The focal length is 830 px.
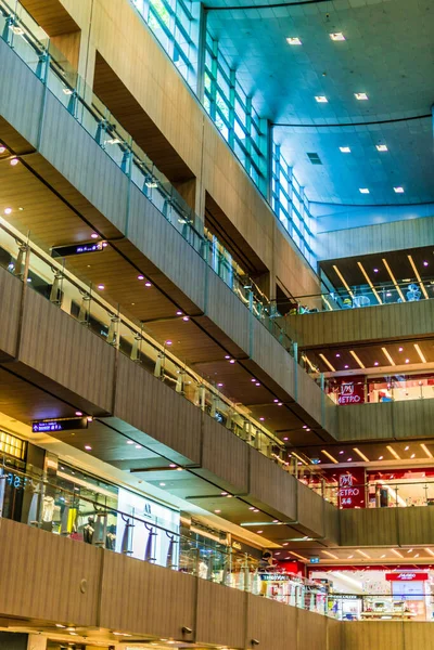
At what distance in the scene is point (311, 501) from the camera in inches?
1204

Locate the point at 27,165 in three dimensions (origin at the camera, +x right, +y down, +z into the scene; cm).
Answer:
(-372, -314, 1636)

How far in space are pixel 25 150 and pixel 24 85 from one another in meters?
1.20

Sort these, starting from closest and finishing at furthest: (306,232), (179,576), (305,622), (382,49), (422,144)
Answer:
(179,576) < (305,622) < (382,49) < (422,144) < (306,232)

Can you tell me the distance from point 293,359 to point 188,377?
9459mm

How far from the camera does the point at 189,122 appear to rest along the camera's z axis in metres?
27.8

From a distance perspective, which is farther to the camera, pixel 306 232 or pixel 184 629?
pixel 306 232

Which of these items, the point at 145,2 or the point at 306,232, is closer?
the point at 145,2

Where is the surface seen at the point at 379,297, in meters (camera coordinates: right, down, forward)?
(6.71, -1.14, 34.44)

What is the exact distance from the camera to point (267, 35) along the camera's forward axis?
31.3 metres

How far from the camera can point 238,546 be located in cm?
3241

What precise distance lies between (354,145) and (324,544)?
17657mm

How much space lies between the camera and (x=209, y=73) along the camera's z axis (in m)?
33.0

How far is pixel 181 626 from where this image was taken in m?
18.3

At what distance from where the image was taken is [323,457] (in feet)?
124

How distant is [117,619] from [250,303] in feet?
44.9

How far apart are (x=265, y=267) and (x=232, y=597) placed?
16.9 meters

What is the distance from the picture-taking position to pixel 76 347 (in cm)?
1655

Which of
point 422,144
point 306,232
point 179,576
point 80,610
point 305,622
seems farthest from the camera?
point 306,232

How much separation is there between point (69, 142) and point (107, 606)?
9065 mm

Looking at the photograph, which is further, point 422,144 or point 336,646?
point 422,144

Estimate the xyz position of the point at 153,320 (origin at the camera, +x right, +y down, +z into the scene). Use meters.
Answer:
(-1.82, -0.14, 23.91)

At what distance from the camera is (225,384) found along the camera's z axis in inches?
1139
